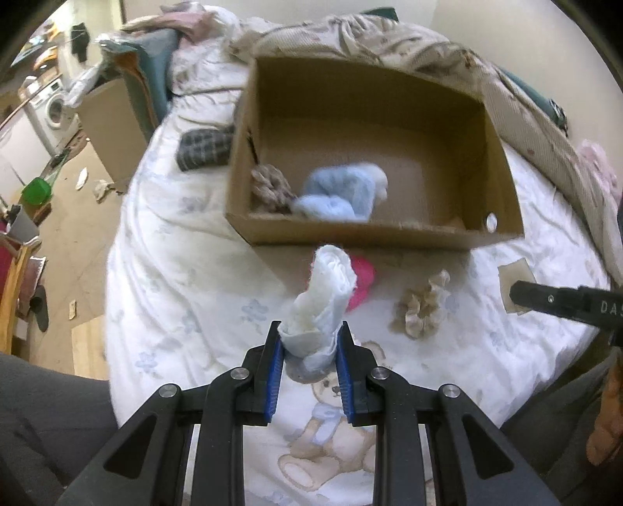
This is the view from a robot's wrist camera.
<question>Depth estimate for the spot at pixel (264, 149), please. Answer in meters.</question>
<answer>The depth is 0.267 m.</answer>
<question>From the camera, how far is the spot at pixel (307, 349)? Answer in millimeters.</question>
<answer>Maybe 96 mm.</answer>
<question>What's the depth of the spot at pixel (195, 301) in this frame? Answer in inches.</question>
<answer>It's about 8.2 in away.</answer>
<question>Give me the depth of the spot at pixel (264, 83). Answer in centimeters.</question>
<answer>Approximately 20.9 cm.</answer>
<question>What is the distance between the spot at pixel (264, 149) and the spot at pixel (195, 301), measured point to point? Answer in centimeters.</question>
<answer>19.4 cm or so.</answer>
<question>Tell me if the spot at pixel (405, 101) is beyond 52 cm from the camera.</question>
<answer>No.</answer>
